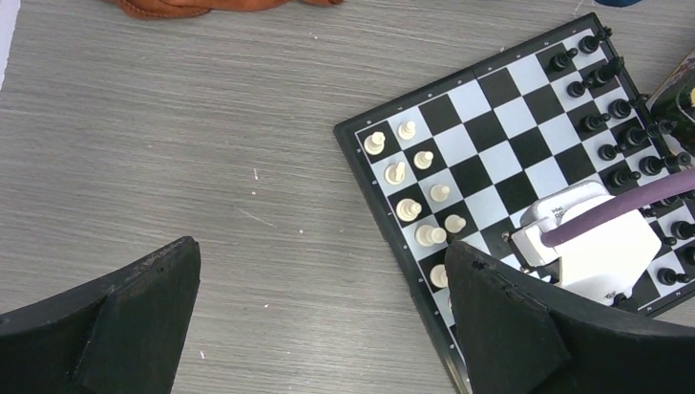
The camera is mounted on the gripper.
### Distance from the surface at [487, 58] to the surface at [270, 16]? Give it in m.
about 0.211 m

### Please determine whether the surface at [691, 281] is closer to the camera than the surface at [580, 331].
nope

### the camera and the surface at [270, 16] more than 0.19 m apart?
yep

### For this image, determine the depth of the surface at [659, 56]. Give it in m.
about 0.433 m

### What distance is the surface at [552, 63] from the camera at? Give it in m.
about 0.400 m

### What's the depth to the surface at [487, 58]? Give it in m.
about 0.397 m

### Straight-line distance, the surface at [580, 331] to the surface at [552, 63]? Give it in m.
about 0.393 m

